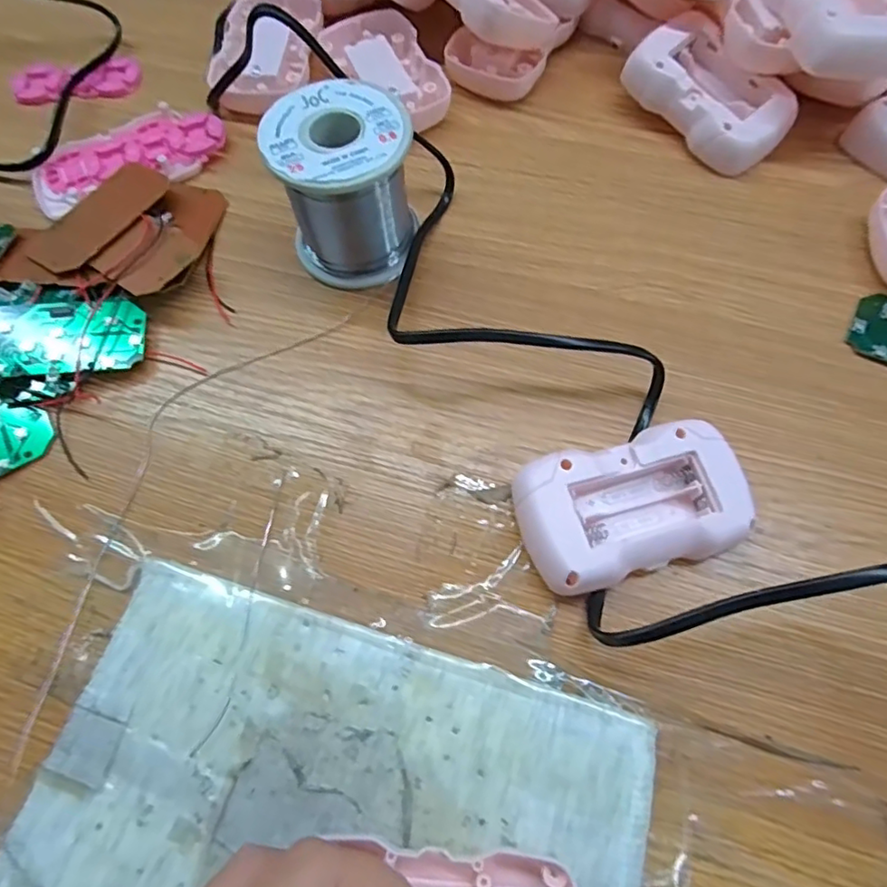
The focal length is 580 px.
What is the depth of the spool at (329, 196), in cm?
26.5
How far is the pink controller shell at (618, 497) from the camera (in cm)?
22.3
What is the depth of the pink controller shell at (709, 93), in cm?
30.3
